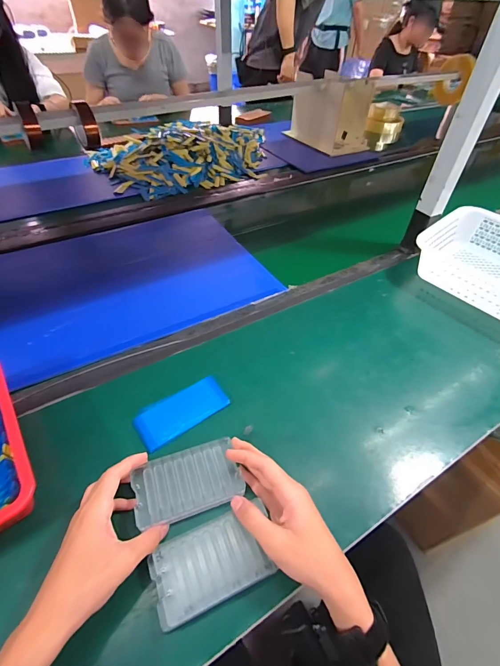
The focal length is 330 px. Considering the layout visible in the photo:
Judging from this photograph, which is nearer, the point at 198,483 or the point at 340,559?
the point at 340,559

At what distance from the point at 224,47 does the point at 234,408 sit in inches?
48.88

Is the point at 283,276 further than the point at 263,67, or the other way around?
the point at 263,67

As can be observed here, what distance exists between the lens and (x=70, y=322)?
0.583m

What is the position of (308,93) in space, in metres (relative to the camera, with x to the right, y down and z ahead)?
(0.206, -0.853, 1.186)

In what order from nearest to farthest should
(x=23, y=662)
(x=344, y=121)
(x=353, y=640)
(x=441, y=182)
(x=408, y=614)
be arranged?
(x=23, y=662) → (x=353, y=640) → (x=408, y=614) → (x=441, y=182) → (x=344, y=121)

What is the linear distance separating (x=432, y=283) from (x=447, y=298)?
0.045 m

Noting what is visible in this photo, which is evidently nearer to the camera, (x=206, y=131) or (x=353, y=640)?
(x=353, y=640)

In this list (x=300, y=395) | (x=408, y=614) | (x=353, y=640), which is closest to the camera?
(x=353, y=640)

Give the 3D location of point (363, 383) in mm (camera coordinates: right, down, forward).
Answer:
(173, 76, 509)

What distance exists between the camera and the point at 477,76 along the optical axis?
54.6 cm

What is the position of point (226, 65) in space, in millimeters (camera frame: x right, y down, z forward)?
(-81, -911, 1135)

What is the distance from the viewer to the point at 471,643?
94.0 centimetres

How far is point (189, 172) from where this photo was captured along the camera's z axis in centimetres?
99.5

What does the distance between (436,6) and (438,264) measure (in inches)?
87.86

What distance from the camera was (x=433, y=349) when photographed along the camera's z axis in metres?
0.573

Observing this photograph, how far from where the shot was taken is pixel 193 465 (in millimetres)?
394

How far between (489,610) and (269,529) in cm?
110.2

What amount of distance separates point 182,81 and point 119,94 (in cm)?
30.1

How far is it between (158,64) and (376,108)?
3.092 feet

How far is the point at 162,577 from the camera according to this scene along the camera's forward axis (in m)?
0.324

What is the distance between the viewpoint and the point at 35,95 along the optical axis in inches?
47.85

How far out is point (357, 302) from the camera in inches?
24.86
